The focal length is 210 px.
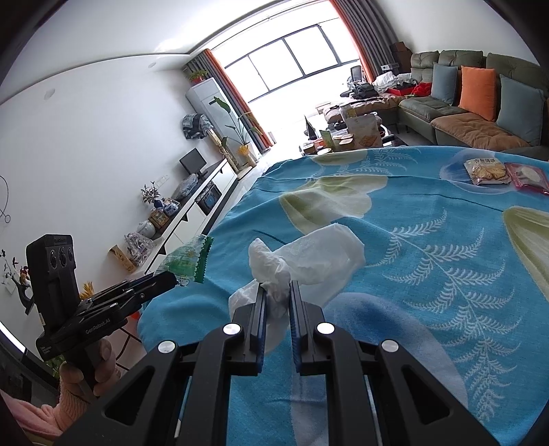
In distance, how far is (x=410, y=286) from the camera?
14.1 cm

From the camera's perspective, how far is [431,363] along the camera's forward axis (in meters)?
0.092

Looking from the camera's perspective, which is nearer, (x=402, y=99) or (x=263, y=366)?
(x=263, y=366)

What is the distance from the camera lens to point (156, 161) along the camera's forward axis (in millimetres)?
2122

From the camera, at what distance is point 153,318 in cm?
25.9

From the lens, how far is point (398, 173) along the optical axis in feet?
0.815

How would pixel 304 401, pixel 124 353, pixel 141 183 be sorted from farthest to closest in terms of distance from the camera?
1. pixel 141 183
2. pixel 124 353
3. pixel 304 401

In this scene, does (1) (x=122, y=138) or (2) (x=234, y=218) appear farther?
(1) (x=122, y=138)

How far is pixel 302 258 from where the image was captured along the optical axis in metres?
0.132

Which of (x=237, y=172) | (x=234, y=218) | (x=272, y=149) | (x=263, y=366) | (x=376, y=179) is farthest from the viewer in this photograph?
(x=272, y=149)

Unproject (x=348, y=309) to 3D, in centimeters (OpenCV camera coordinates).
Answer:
(5.8, 5.8, 15.6)

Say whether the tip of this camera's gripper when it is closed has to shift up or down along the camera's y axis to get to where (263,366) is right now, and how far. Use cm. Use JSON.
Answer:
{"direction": "down", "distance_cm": 6.9}

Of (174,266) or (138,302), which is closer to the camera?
(138,302)

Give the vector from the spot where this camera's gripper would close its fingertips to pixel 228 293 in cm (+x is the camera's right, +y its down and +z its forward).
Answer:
(-5.5, 2.6, 9.8)

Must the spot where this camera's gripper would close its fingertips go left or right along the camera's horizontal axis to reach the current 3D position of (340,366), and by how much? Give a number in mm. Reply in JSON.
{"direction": "right", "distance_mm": 20}

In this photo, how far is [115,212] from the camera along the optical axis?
1.565m

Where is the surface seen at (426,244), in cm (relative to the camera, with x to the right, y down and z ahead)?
(13.7, 0.6, 15.7)

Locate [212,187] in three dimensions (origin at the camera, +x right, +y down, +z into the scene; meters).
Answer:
(-0.768, -0.599, 2.412)

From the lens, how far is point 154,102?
7.064 feet

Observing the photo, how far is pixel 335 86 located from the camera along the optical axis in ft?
12.038

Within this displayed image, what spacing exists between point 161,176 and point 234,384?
2550 millimetres

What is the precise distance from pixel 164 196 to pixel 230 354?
2496 millimetres

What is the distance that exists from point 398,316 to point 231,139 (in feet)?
11.516

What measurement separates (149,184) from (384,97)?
2.837 meters

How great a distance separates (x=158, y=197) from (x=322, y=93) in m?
4.069

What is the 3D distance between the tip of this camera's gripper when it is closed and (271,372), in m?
0.072

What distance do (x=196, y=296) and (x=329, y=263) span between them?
0.195 m
